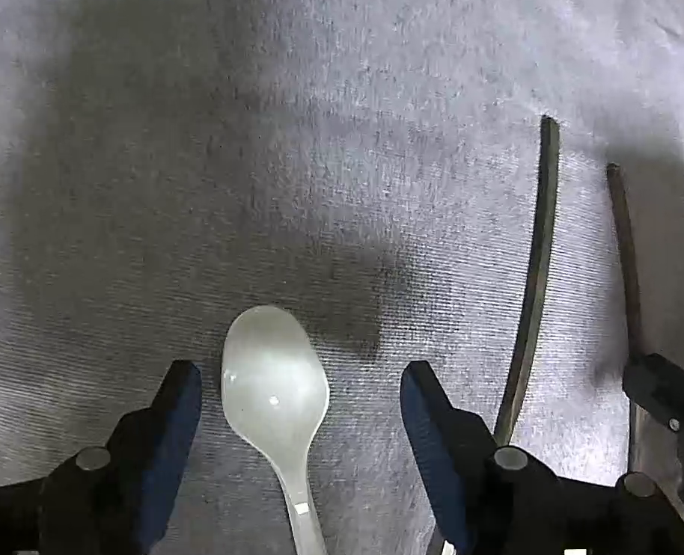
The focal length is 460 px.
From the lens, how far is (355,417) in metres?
0.16

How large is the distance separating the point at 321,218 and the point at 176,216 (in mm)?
48

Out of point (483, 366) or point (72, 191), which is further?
point (483, 366)

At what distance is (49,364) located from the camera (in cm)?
12.6

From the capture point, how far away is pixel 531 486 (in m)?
0.07

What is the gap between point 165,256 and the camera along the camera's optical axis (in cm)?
13.9

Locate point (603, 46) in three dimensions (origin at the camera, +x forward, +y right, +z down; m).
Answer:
(0.208, 0.153, -0.127)

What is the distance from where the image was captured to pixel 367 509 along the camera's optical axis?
163mm

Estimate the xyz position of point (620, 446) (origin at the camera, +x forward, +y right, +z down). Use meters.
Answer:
(0.213, 0.159, 0.096)

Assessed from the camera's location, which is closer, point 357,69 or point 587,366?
point 357,69

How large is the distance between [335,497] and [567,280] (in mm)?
136

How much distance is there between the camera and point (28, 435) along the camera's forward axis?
0.404ft

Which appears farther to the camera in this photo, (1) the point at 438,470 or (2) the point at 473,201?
(2) the point at 473,201

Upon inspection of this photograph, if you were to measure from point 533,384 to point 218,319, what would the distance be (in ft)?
0.45

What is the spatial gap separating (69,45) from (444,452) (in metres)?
0.17

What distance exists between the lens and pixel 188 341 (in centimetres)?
14.2

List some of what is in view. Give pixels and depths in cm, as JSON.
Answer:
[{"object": "white plastic spoon", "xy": [280, 414], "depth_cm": 14.2}, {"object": "grey cloth", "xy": [149, 40], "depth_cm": 13.4}]

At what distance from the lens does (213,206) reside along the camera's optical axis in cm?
14.4
